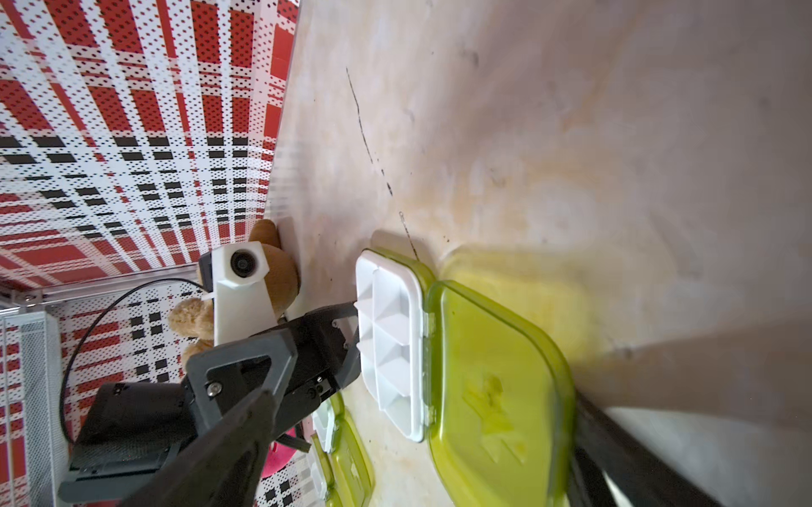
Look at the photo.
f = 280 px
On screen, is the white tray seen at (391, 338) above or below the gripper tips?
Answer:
Above.
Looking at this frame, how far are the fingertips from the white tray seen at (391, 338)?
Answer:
About 60 mm.
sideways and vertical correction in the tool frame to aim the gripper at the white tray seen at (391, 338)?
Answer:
10 mm left and 21 mm down.
